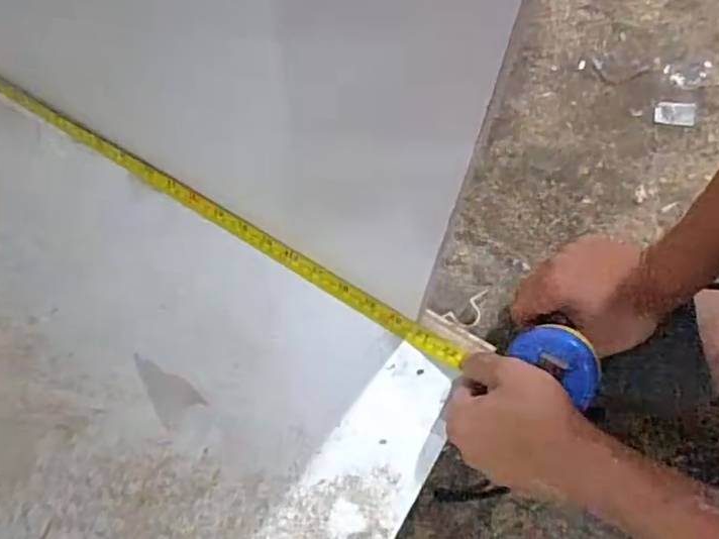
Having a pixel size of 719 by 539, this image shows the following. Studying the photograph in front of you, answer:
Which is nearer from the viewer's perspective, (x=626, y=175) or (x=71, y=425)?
(x=71, y=425)

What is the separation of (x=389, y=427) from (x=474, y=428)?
0.093m

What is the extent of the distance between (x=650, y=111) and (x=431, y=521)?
0.444m

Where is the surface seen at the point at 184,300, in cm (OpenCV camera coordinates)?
(-14.6, 2.6, 53.0)

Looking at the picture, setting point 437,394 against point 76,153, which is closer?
point 437,394

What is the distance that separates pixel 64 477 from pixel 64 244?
0.632 ft

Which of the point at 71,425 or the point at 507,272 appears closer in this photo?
the point at 71,425

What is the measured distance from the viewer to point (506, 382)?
0.436 metres

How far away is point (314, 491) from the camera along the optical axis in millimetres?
480

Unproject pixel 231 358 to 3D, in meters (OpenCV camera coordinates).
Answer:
(-0.102, 0.072, 0.511)

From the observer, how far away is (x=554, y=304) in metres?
0.518

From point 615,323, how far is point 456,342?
0.124m

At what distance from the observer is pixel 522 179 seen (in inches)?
24.64

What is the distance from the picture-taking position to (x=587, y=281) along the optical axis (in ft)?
1.675

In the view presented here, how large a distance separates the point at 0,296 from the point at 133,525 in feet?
0.727

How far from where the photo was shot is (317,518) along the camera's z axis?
1.557 ft

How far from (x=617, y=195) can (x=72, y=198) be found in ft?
1.653

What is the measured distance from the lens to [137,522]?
1.552 feet

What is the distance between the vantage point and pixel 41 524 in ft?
1.551

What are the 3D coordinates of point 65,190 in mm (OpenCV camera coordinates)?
(-263, -71, 567)

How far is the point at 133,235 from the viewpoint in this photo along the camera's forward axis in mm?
547
